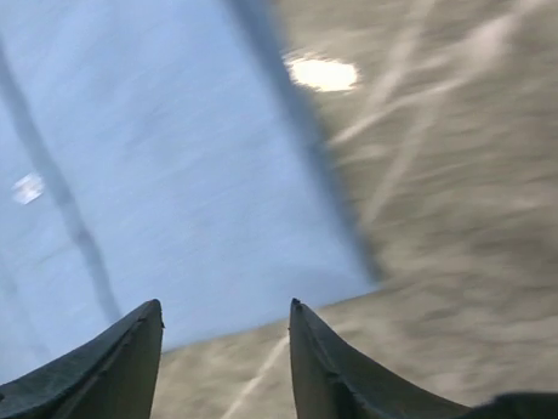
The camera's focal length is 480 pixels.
1. How much approach distance remains between the fingertips and the blue cloth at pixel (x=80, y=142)?
roughly 9.9cm
2. Figure out whether the blue cloth lies left or right of the hand.
left
